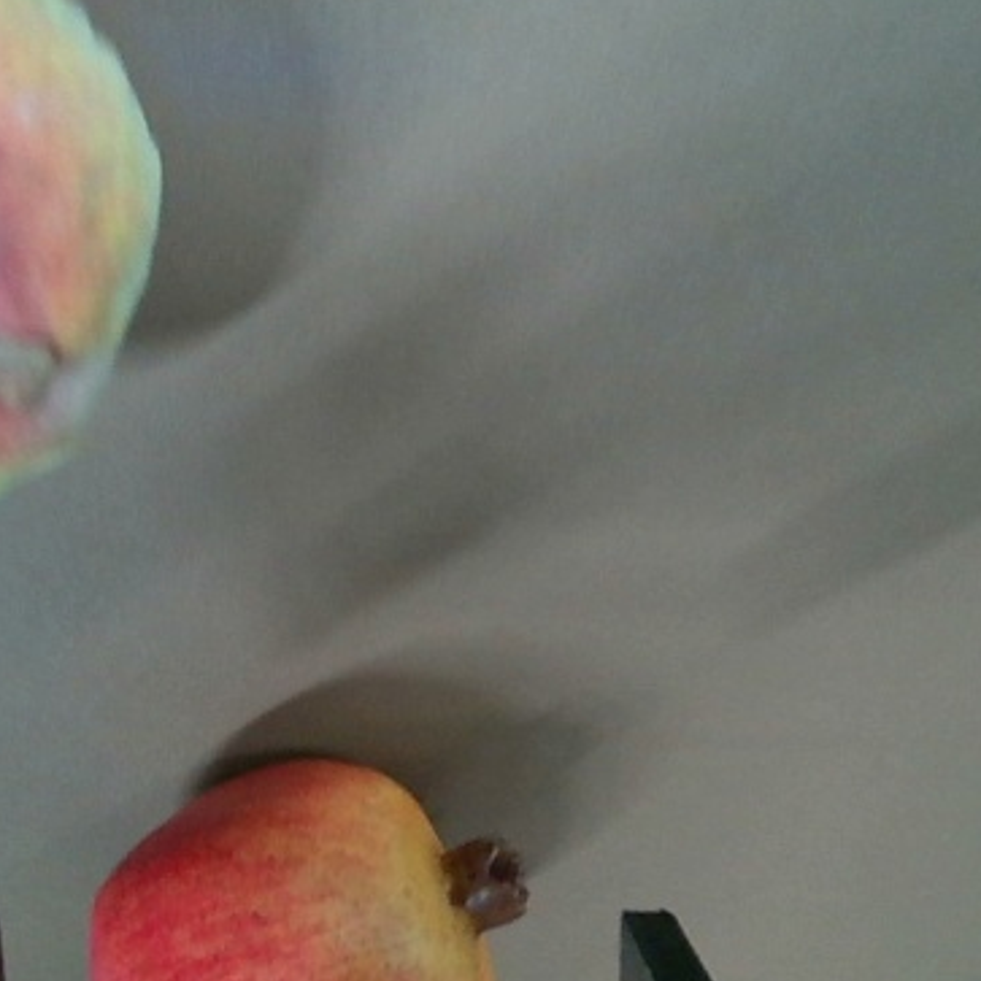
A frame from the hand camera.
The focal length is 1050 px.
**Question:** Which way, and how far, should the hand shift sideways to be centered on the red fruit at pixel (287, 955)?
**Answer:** That's 0.5 centimetres left.

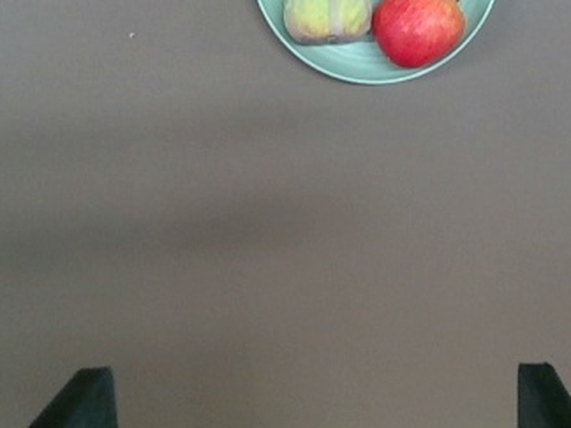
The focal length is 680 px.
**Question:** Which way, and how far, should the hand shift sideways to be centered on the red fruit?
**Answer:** That's 6.1 centimetres right.

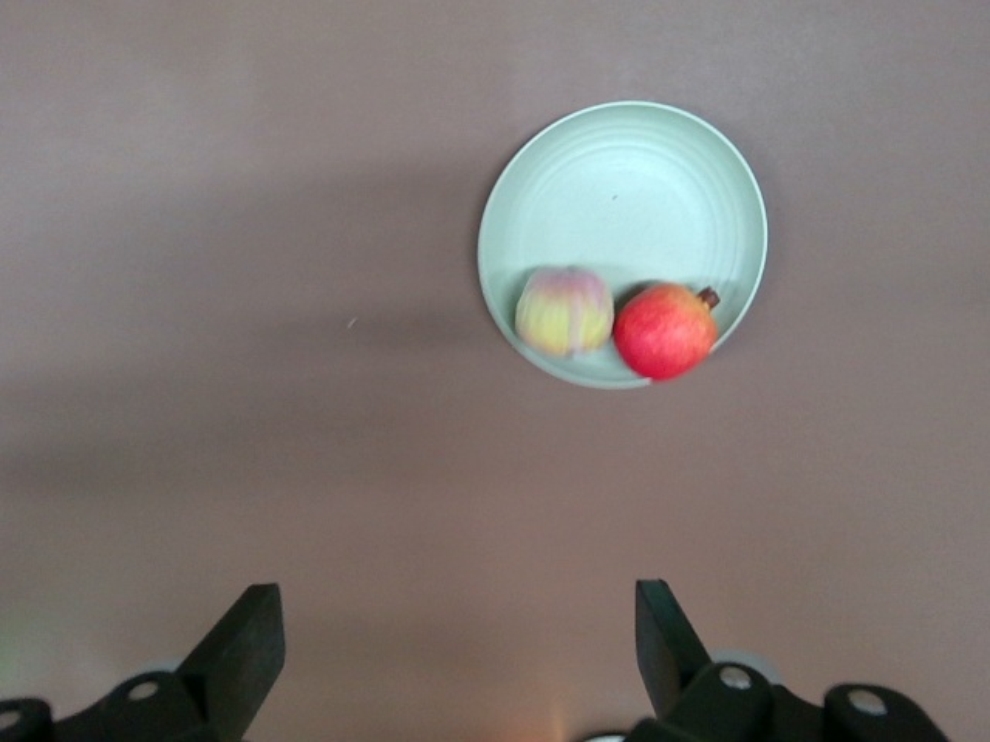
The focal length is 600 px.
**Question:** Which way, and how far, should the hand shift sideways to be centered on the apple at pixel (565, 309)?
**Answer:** That's 6.3 centimetres right.

